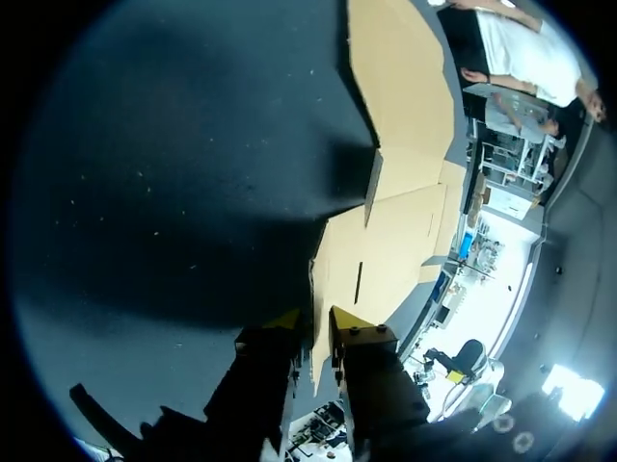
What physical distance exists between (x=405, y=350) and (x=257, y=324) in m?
1.300

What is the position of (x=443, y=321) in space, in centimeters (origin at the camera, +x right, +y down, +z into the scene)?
(271.3, 180.6, 346.3)

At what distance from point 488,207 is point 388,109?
4729 mm

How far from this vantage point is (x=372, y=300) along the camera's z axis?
200 millimetres

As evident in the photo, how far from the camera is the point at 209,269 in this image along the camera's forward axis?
0.238 ft

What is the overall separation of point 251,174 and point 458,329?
4.837 meters

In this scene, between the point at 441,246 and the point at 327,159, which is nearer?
the point at 327,159

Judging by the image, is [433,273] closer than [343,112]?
No

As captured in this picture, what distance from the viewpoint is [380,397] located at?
0.049 m

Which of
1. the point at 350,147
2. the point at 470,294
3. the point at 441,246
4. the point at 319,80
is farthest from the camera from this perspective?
the point at 470,294

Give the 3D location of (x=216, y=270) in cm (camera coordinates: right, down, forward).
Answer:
(-4.1, 1.4, 7.5)

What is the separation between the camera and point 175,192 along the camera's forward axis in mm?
55

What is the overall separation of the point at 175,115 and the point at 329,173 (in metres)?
0.077

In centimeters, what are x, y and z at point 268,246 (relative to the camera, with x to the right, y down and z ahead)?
(-2.2, 0.4, 9.0)

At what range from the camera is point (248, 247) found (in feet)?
0.272

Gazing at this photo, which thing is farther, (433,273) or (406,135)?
(433,273)

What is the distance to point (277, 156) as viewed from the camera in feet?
0.254

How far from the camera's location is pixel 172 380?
68mm

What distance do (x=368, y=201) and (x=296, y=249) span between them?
0.063 metres

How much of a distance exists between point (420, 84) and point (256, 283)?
21.6 cm

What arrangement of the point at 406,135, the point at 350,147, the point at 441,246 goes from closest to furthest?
the point at 350,147 < the point at 406,135 < the point at 441,246

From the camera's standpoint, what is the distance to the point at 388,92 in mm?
109

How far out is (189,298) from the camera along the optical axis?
69 millimetres
